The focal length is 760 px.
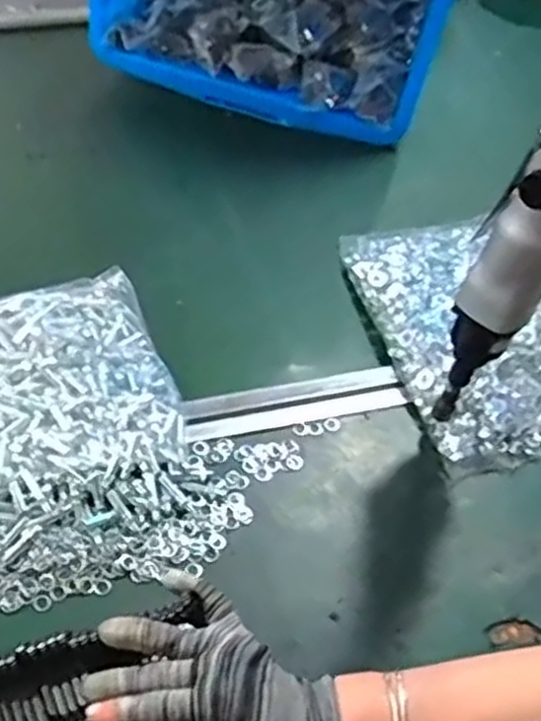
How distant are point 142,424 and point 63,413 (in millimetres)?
63

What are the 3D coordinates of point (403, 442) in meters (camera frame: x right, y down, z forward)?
(0.113, 0.071, 0.658)

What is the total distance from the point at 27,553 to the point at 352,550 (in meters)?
0.25

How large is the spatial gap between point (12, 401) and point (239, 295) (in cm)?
28.2

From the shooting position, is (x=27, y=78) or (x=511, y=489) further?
(x=27, y=78)

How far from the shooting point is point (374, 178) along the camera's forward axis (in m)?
0.90

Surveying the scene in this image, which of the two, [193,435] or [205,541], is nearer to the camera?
[205,541]

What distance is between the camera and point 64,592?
1.752 ft

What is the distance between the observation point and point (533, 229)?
1.636ft

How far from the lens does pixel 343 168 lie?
0.90 meters

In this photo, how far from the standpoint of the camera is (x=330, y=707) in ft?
1.50

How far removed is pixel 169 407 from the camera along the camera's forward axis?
625 mm

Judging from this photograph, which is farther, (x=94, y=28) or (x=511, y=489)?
(x=94, y=28)

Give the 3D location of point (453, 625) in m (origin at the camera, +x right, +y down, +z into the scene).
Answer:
(0.137, 0.199, 0.565)

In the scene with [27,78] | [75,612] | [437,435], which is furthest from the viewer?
[27,78]

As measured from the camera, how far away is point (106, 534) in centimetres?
56.2

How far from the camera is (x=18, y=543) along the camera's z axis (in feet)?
1.77

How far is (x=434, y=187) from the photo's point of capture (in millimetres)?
1057

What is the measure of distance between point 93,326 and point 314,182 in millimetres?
331

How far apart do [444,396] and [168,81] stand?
524 millimetres

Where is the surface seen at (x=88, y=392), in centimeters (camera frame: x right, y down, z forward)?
(-14.9, 2.6, 61.5)

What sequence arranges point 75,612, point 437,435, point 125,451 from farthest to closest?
point 437,435
point 125,451
point 75,612

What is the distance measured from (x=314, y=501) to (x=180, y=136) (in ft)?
1.55
